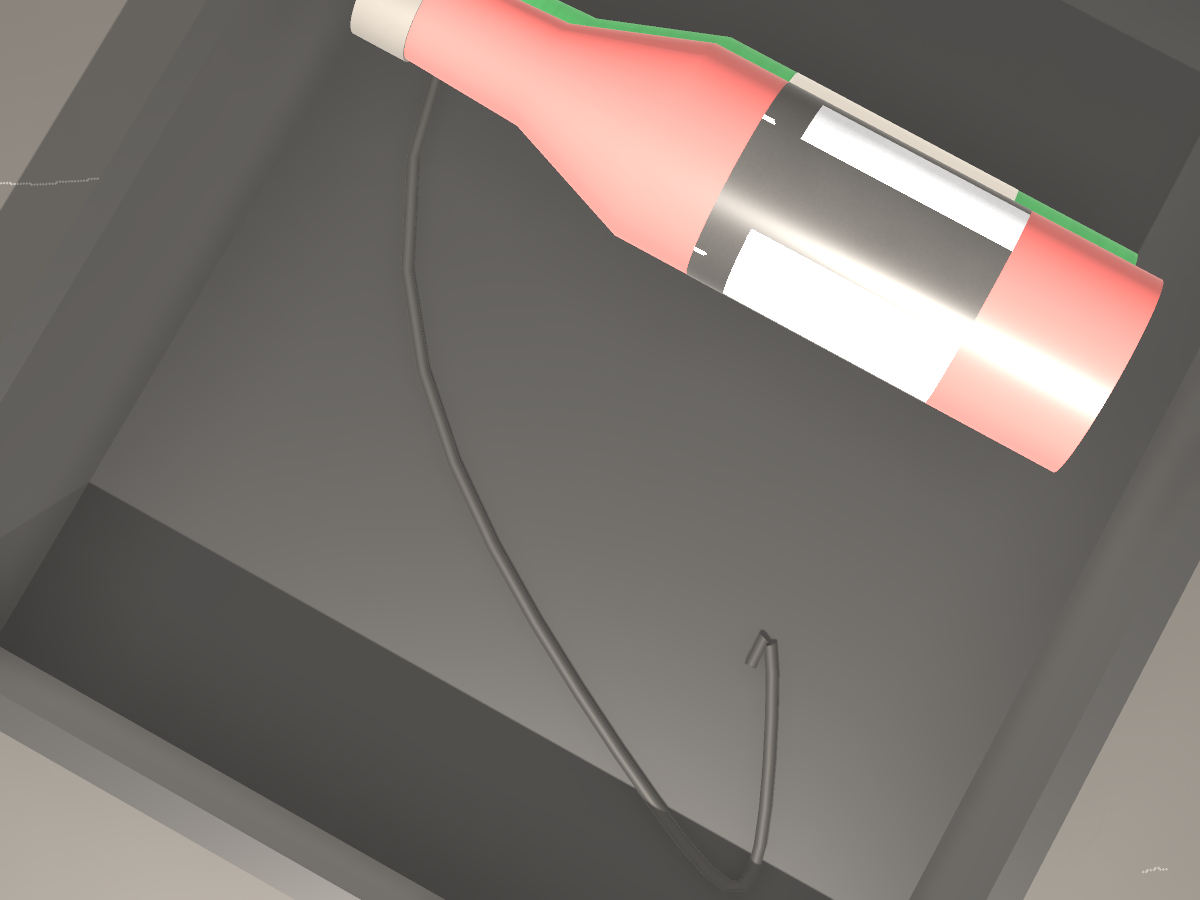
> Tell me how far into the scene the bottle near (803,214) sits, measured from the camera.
It's 23.2 in away.
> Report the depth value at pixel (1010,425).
It's about 23.5 in away.
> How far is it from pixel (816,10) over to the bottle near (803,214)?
Roughly 5.9 in in a straight line.
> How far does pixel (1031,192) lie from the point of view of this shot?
Depth: 27.9 in.
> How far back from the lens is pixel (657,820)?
26.9 in from the camera.
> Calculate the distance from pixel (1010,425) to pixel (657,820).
Just about 6.8 in.
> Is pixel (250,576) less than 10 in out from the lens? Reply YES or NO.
NO
